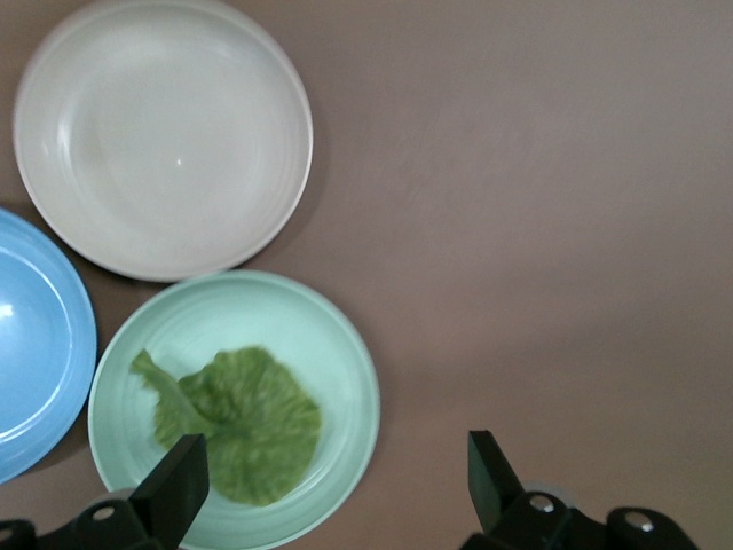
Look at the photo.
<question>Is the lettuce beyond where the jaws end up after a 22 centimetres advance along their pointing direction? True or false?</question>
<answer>false</answer>
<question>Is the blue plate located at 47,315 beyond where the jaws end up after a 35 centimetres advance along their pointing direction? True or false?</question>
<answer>false</answer>
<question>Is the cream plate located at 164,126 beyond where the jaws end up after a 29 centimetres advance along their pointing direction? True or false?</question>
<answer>false</answer>
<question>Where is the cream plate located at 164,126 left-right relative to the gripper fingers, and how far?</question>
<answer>left 13.8 centimetres</answer>
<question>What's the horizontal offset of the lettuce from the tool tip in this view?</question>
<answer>left 6.8 centimetres</answer>
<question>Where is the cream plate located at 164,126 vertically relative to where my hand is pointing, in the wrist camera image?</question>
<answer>up 15.0 centimetres</answer>
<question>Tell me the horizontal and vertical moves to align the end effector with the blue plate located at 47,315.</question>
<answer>left 21.9 centimetres, then up 1.4 centimetres</answer>
